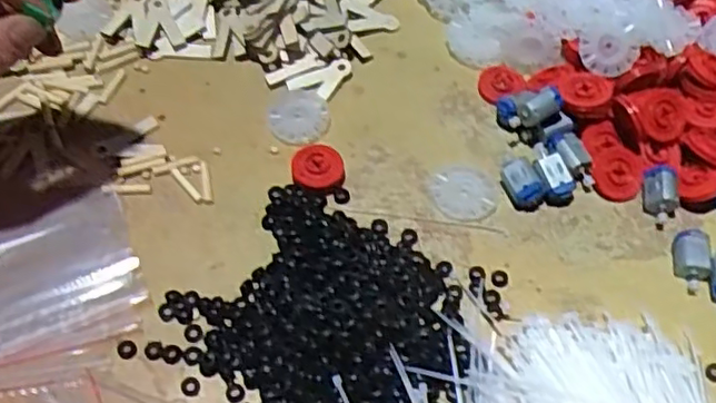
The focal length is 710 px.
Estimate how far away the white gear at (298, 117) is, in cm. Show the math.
Endpoints: (266, 118), (330, 118)
True size: about 4.3 cm
Size in the image = 330 - 266 = 64 px
Distance = focal length * true size / size in the image = 710 * 4.3 / 64 = 47.7 cm
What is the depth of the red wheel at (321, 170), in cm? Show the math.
Endpoints: (290, 167), (344, 167)
True size: about 3.4 cm
Size in the image = 344 - 290 = 54 px
Distance = focal length * true size / size in the image = 710 * 3.4 / 54 = 44.7 cm
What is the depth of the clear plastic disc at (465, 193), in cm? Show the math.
Endpoints: (428, 192), (495, 192)
True size: about 4.2 cm
Size in the image = 495 - 428 = 67 px
Distance = focal length * true size / size in the image = 710 * 4.2 / 67 = 44.5 cm
